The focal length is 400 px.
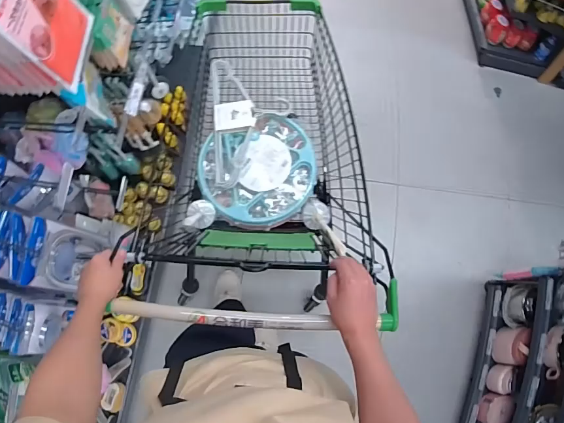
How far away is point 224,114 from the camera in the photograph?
46.91 inches

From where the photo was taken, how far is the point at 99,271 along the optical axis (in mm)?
630

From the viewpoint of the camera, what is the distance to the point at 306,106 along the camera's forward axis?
1273mm

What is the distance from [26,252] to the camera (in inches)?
30.45

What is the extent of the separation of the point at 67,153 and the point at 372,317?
862mm

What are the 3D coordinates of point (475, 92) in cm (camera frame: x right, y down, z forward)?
(104.1, -54.9, 184.5)

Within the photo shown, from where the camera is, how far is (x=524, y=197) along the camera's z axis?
5.746 feet

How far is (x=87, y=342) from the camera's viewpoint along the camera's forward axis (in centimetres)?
47.1

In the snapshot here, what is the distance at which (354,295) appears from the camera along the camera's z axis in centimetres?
61.2

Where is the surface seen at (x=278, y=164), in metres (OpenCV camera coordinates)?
(-0.010, -0.135, 1.164)

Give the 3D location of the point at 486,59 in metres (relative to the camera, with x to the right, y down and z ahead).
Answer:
(1.150, -0.727, 1.841)

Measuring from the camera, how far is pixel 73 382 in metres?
0.374

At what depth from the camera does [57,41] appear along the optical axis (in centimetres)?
61.9
